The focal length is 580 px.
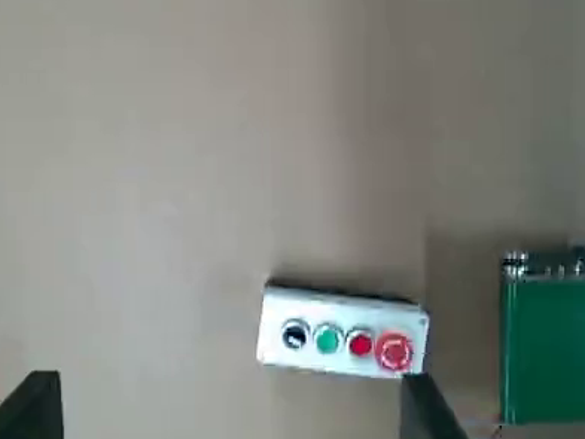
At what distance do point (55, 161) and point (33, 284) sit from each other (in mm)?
144

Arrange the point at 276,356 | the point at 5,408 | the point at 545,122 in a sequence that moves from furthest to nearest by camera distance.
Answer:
the point at 545,122
the point at 276,356
the point at 5,408

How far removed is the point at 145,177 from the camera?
2.090 ft

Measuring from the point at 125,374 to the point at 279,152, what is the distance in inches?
12.23

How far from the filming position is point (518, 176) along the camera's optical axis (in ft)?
2.140

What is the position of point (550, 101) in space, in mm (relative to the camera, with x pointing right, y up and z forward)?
(283, 130, 643)

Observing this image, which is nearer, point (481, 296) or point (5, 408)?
point (5, 408)

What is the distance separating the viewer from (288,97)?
0.631 meters

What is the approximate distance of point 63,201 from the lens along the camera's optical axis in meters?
0.637

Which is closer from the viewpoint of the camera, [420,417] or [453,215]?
[420,417]

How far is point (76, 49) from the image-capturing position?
616 millimetres

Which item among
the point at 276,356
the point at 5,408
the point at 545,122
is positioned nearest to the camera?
the point at 5,408

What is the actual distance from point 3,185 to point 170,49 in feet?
0.793

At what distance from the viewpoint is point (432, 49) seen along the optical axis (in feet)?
2.068

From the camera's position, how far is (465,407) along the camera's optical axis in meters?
0.684

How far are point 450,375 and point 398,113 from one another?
306mm

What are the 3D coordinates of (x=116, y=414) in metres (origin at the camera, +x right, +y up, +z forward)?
(-0.205, -0.227, 0.672)

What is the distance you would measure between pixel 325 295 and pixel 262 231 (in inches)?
3.92

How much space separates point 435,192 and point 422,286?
0.352 feet

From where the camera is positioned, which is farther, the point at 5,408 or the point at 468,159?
the point at 468,159

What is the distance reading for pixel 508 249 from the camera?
663 millimetres

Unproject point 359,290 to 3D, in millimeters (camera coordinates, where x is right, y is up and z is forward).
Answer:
(75, -80, 663)

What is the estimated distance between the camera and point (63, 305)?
0.653m
